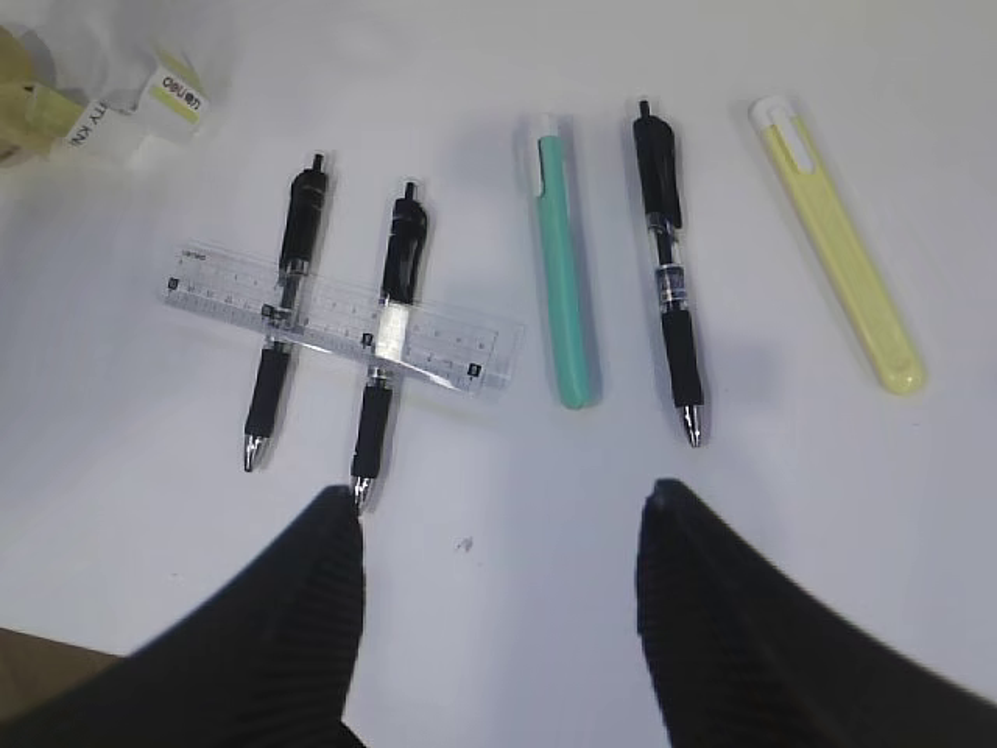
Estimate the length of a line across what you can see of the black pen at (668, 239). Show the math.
Physical span: about 14.7 cm
Edge pixels: (649, 105), (699, 444)
Span in the image = sqrt((699 - 649)^2 + (444 - 105)^2) = 343 px
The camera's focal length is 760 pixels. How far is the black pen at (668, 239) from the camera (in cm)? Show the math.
Depth = focal length * physical span / span in the image = 760 * 14.7 / 343 = 32.6 cm
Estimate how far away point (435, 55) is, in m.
0.36
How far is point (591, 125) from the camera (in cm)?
33.7
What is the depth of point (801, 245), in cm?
30.8
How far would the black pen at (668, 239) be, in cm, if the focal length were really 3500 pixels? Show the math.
Depth = focal length * physical span / span in the image = 3500 * 14.7 / 343 = 150.0 cm
